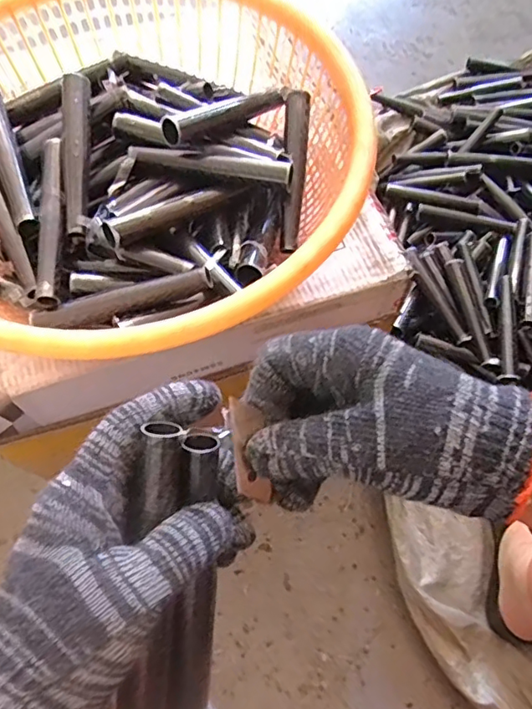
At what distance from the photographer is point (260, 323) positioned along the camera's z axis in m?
0.498

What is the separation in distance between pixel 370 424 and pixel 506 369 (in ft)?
1.834

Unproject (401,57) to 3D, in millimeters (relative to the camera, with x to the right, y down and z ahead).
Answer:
(265, -579, 1051)

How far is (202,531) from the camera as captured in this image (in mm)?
217

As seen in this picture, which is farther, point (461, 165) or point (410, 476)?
point (461, 165)

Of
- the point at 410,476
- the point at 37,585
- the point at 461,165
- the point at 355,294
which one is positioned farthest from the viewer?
the point at 461,165

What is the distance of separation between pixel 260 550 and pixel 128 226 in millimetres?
453

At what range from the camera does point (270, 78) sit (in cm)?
53.6

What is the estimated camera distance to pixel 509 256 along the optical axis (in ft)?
2.596

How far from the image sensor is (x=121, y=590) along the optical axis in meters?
0.190

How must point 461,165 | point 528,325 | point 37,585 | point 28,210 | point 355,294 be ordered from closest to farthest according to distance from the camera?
point 37,585 → point 28,210 → point 355,294 → point 528,325 → point 461,165

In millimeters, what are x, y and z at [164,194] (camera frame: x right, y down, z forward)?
(-93, -147, 493)

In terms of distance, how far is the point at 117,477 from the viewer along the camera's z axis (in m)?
0.220

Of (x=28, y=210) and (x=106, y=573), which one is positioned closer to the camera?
(x=106, y=573)

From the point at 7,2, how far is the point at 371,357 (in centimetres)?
50.7

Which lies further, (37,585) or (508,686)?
(508,686)

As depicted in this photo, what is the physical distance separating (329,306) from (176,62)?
1.015 ft

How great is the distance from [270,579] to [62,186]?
1.683 ft

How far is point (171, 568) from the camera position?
201 mm

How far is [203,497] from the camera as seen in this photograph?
0.231 meters

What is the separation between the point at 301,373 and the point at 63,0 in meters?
0.489

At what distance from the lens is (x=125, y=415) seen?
227mm

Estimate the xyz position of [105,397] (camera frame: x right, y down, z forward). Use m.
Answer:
(-0.160, 0.043, 0.539)
